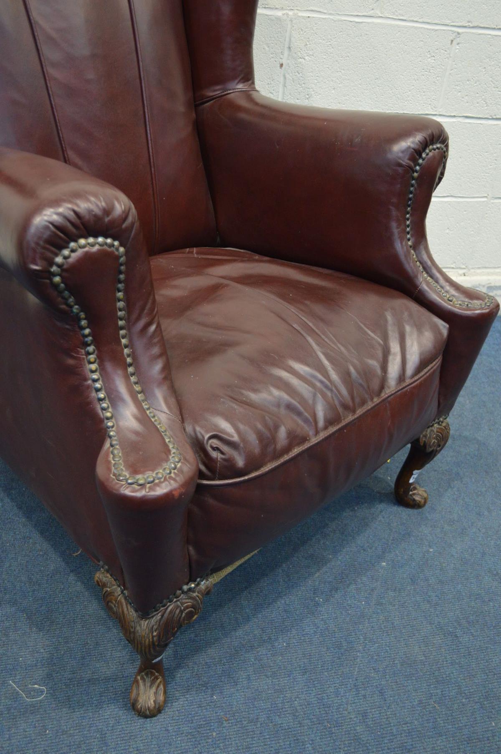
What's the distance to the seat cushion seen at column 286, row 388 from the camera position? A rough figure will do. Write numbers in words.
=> One hundred twenty-four centimetres.
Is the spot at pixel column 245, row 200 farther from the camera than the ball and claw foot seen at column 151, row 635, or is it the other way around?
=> The spot at pixel column 245, row 200.
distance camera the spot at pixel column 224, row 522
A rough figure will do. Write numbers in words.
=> One hundred eighteen centimetres.
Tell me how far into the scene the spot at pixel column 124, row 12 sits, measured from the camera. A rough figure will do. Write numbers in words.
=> One hundred fifty-two centimetres.
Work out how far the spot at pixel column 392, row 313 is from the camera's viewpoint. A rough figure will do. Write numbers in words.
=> One hundred forty-four centimetres.
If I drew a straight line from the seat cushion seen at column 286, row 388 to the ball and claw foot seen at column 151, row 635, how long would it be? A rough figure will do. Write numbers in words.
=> Forty-one centimetres.
